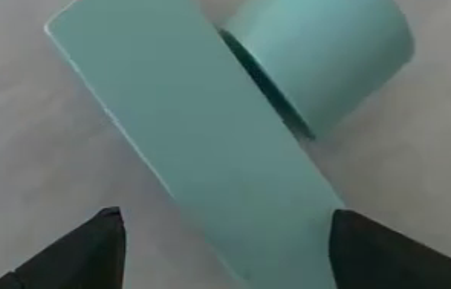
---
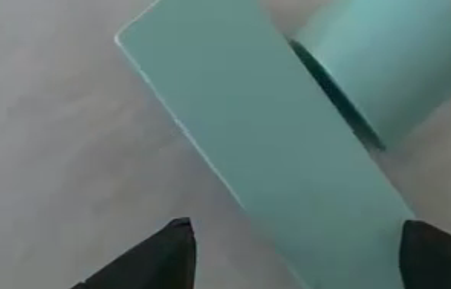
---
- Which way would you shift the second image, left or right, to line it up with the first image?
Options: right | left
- left
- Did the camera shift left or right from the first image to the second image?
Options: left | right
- left
